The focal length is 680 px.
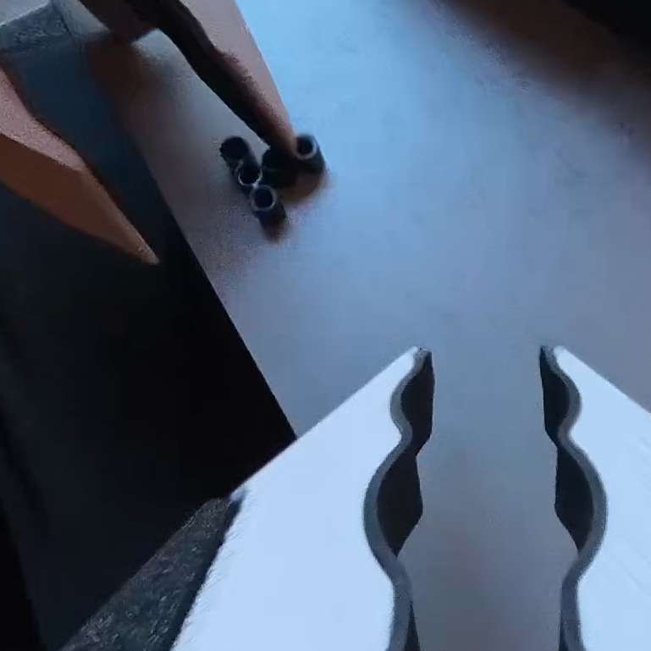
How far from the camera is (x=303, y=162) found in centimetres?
19.4

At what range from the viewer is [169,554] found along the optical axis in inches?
3.48

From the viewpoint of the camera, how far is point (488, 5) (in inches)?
8.13

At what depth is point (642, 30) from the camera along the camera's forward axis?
184 millimetres
